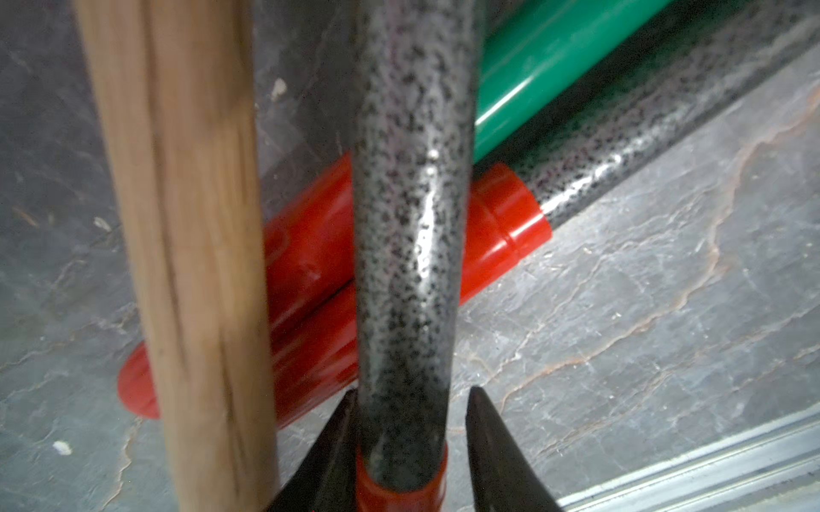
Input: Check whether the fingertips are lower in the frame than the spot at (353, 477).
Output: no
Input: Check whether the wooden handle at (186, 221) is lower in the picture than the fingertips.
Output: no
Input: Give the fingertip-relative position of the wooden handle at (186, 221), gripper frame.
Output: left: 4.0 centimetres, up: 6.9 centimetres and back: 1.5 centimetres
